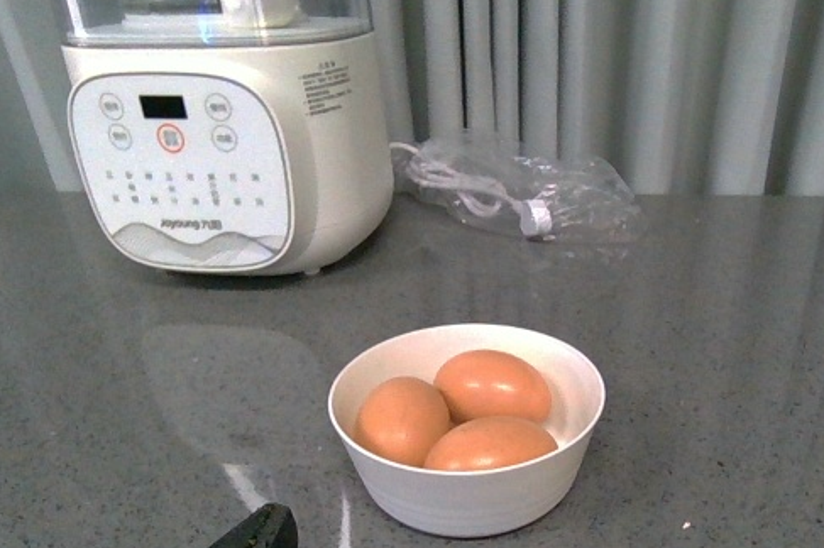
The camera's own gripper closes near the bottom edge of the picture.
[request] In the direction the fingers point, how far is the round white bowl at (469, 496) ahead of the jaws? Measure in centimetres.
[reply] Roughly 12.1 cm
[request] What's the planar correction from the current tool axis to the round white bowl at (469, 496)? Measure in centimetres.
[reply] Left by 2.1 cm / down by 9.8 cm
